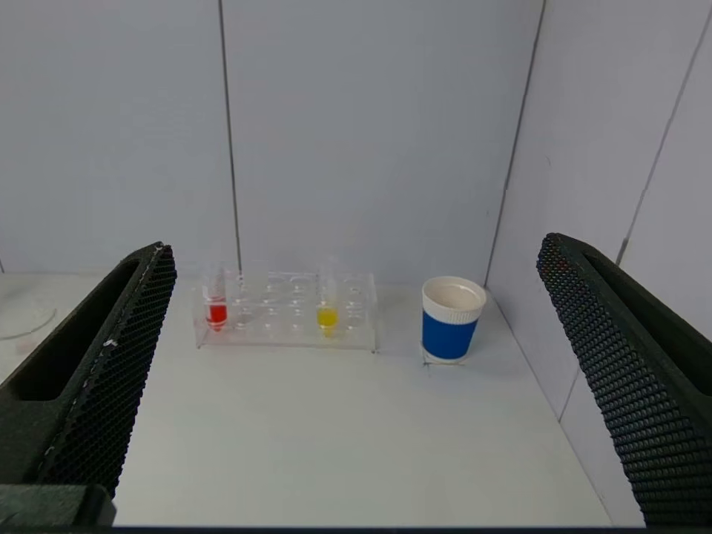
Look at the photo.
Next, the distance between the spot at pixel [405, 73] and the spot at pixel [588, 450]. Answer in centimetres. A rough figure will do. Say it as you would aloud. Forty-eight centimetres
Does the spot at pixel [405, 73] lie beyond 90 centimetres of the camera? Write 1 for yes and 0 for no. 0
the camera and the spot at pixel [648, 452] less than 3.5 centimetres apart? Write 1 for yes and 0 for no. 0
